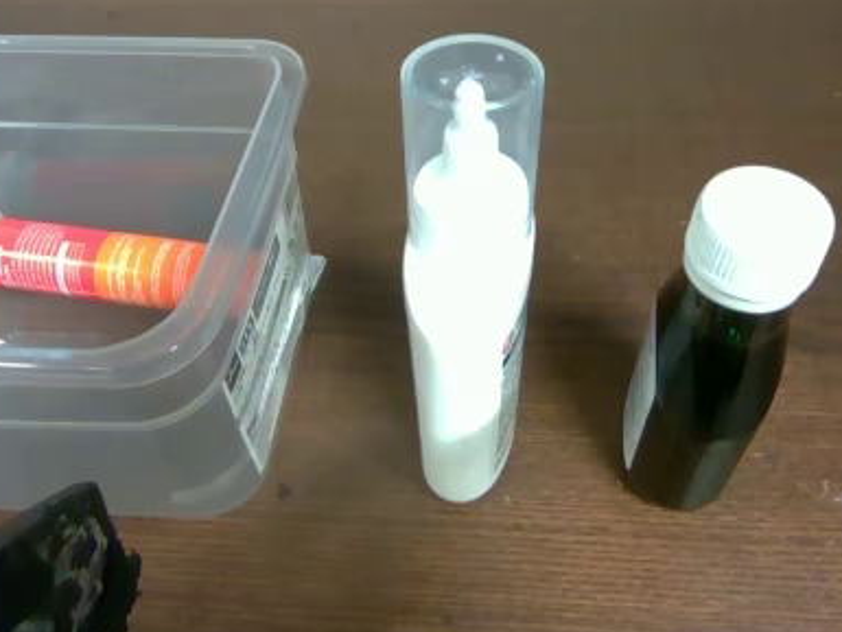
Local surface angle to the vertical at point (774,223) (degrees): 82 degrees
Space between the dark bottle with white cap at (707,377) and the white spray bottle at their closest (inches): 1.3 in
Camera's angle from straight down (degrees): 39 degrees
